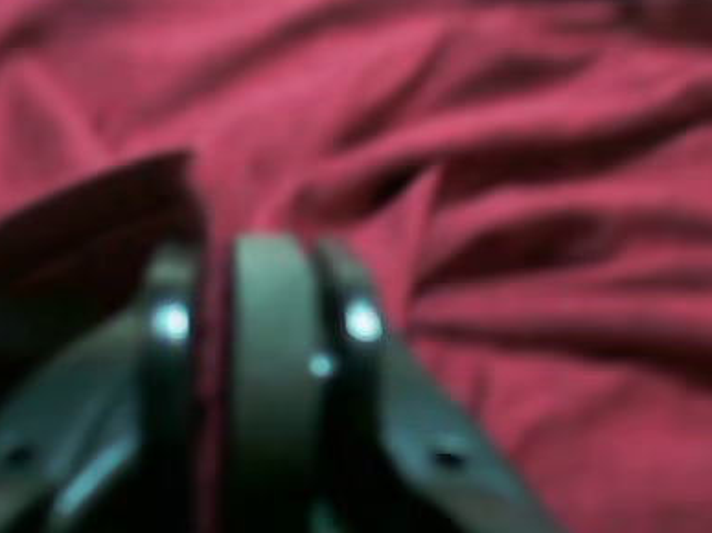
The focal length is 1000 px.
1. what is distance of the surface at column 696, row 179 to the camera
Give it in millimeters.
276 mm.
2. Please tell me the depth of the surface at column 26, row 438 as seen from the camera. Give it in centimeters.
8.5 cm.
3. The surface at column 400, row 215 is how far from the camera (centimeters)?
25.4 cm.
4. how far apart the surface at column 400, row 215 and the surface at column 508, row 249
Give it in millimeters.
28 mm.
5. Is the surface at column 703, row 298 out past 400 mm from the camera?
No.
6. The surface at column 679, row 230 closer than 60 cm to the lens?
Yes.
